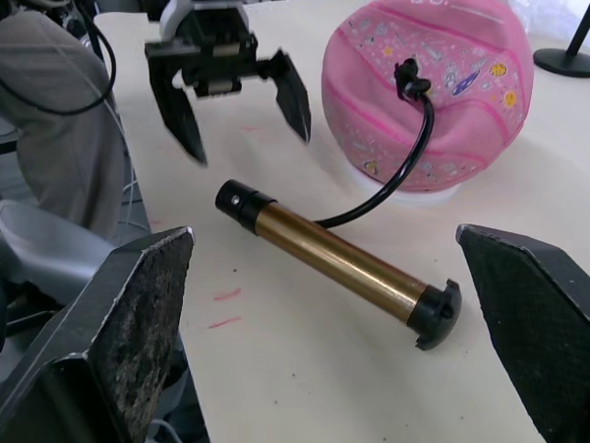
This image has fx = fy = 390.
Out of the pump seen at <338, 261> and the spot at pixel <7, 246>, which one is the farther away?
[a] the pump seen at <338, 261>
[b] the spot at pixel <7, 246>
-> b
Can you tell how far the spot at pixel <354, 286> is from the camera?
[a] 667 millimeters
[b] 249 millimeters
[c] 1093 millimeters
[d] 408 millimeters
-> b
What's the distance from my viewpoint to the spot at pixel <264, 202>?
[a] 198 millimeters
[b] 135 millimeters
[c] 291 millimeters
-> c
The spot at pixel <94, 90> vs the spot at pixel <464, 3>: is the first one farther from the camera?
[a] No
[b] Yes
-> b
